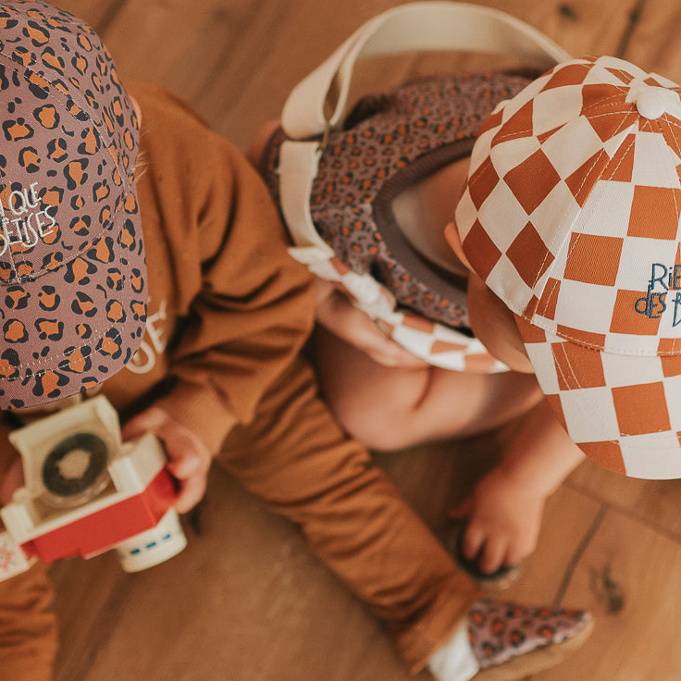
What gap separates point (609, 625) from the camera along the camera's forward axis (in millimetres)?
887

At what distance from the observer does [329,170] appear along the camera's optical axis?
72cm

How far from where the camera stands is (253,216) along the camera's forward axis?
2.29ft

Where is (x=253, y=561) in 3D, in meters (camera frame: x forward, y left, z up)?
(0.88, 0.09, -0.22)

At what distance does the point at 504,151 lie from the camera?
55cm

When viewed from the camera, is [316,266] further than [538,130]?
Yes

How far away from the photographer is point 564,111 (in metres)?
0.54

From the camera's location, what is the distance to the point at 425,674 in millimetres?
861

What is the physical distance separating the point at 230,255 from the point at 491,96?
0.25 m

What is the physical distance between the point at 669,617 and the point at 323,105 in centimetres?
59

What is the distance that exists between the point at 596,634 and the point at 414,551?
203 mm

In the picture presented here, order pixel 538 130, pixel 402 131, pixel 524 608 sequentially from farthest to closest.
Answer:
pixel 524 608 > pixel 402 131 > pixel 538 130

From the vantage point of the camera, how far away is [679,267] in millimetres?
522

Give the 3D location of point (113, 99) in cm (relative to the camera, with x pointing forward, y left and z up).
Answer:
(54, 14, 15)

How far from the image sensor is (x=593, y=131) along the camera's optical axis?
519mm

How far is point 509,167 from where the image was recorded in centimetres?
55

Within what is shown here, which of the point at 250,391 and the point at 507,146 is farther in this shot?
the point at 250,391

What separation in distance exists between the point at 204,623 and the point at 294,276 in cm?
36

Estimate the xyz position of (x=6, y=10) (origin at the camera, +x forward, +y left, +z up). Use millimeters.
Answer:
(501, 190, 188)

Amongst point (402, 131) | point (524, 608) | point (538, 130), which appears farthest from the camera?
point (524, 608)

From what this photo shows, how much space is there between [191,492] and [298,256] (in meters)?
0.22

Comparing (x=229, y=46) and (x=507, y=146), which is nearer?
(x=507, y=146)

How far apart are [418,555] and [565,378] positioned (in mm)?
335
